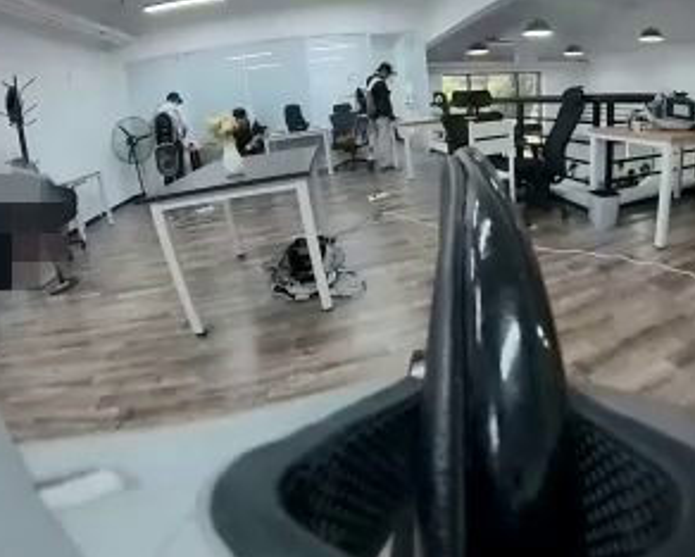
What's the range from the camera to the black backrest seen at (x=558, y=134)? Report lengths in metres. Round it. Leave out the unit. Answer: 2.4
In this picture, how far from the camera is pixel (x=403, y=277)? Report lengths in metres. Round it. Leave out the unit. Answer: 2.2
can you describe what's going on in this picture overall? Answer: it's a bright room with wood-look flooring, several tables and black office chairs, and a few people near the back. a dark table with a vase of flowers stands on the left, with a tangle of cables on the floor by it. a shiny black gripper part fills much of the foreground.
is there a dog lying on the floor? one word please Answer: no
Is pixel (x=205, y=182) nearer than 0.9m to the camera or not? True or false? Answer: False
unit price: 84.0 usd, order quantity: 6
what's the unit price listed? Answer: the unit price is 84.0 usd.
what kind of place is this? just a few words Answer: an open office space
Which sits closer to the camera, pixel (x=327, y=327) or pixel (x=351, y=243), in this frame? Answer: pixel (x=327, y=327)
